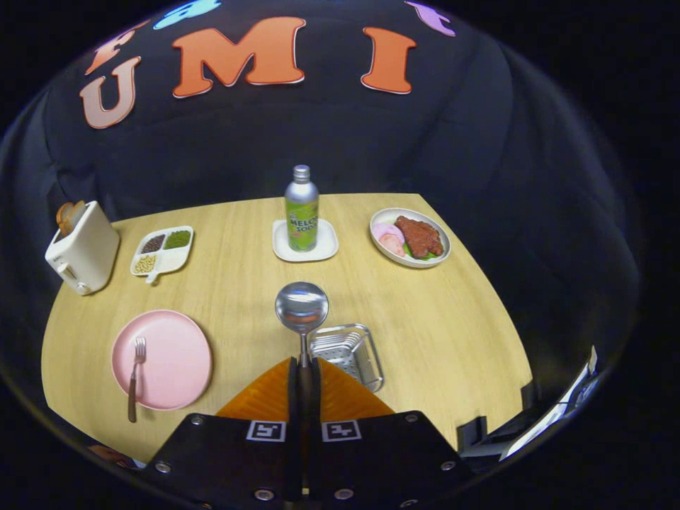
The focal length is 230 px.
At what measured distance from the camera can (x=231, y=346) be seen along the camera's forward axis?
313 millimetres

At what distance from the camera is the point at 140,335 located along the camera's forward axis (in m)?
0.271

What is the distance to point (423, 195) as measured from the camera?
81.2 cm

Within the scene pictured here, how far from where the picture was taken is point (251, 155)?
587 millimetres

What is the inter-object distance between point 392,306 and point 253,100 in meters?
0.651

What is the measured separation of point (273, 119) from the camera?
51.1cm

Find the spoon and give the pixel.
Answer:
(302,309)

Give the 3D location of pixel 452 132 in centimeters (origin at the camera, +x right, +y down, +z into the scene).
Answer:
(39.3, -46.0, 60.0)

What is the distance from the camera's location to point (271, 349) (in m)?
0.320

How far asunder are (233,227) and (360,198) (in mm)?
366

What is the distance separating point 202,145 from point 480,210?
96.3 cm

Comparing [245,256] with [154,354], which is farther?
[245,256]

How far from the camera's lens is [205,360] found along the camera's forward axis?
27.4cm

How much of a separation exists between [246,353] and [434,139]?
32.58 inches

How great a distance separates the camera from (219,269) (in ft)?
1.409

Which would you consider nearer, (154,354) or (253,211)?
(154,354)

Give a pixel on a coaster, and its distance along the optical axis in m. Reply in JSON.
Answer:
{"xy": [327, 243], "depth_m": 0.505}

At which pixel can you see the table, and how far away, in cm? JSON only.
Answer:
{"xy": [448, 319], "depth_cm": 38.3}

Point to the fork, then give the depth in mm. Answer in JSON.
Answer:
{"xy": [135, 377], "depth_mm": 211}

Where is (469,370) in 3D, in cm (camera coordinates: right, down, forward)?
(23.5, 22.1, 30.8)

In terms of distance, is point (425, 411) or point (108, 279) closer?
point (425, 411)
